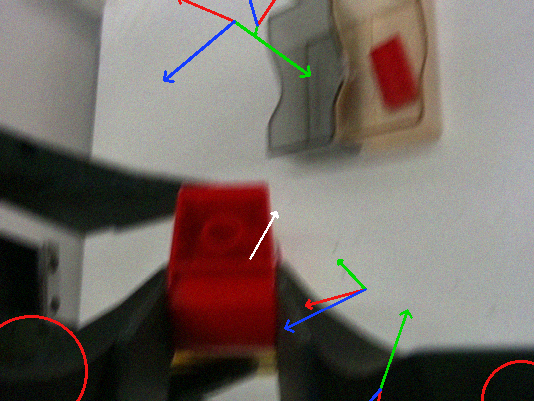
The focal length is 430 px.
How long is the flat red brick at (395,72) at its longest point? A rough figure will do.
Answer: Roughly 66 mm.
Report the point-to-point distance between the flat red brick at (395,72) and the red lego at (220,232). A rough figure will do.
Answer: Roughly 339 mm.
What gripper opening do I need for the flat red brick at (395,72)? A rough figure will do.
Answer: Roughly 33 mm.
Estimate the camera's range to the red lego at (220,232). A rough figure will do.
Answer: Roughly 142 mm.
